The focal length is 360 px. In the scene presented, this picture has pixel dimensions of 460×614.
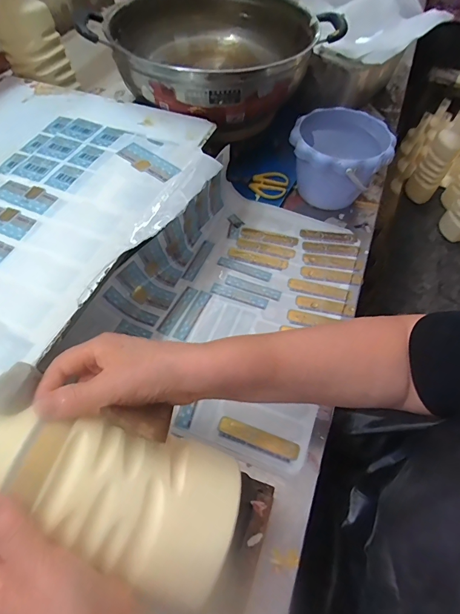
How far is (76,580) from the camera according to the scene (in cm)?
22.4

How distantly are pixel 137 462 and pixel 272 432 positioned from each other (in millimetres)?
196

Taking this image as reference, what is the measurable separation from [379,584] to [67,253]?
416 millimetres

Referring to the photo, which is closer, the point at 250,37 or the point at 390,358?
the point at 390,358

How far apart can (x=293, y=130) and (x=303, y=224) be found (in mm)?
145

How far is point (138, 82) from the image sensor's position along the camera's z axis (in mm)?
532

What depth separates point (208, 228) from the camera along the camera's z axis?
0.585 m

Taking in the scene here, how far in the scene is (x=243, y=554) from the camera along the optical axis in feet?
1.048

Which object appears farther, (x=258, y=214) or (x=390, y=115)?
(x=390, y=115)

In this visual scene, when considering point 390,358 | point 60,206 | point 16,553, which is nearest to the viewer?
point 16,553

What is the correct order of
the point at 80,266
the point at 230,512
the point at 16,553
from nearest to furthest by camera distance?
the point at 16,553
the point at 230,512
the point at 80,266

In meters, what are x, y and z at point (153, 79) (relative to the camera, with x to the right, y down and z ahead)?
(-0.107, -0.319, 0.503)

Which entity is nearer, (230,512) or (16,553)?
(16,553)

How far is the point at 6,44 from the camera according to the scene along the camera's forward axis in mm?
590

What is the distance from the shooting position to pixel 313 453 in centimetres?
40.7

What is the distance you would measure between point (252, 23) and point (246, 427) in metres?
0.692

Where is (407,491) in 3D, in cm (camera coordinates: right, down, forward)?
(13.7, 14.3, 27.9)

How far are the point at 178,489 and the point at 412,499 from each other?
176 mm

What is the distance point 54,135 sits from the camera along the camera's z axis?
510 millimetres

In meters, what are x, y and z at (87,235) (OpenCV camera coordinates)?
(-0.158, -0.079, 0.400)

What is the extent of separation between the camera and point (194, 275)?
535 millimetres

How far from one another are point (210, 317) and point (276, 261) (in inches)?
5.56

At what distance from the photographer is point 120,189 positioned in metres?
0.441
